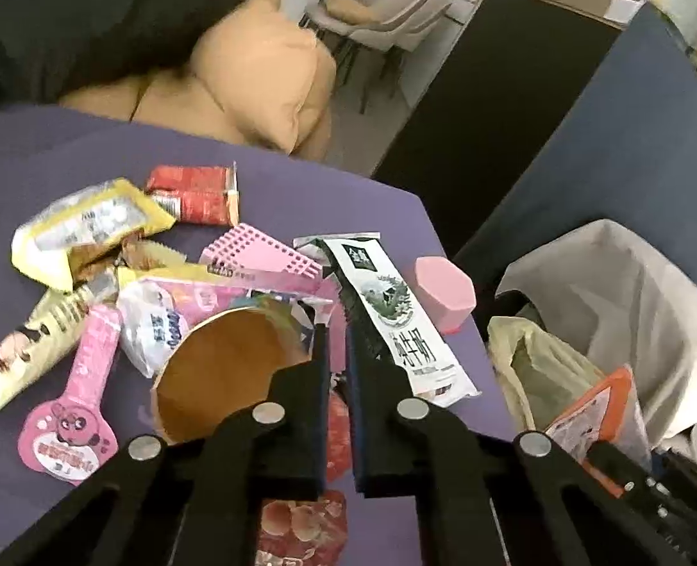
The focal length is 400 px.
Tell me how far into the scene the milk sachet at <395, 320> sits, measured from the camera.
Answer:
Somewhere near 11.0 inches.
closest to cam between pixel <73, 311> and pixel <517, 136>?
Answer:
Pixel <73, 311> is closer to the camera.
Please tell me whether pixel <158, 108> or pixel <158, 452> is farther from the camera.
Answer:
Pixel <158, 108> is deeper.
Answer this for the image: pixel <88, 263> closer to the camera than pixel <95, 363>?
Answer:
no
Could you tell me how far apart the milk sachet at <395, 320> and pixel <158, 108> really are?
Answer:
Best guess: 16.1 inches.
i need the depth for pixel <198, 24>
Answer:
It's roughly 17.8 inches from the lens.
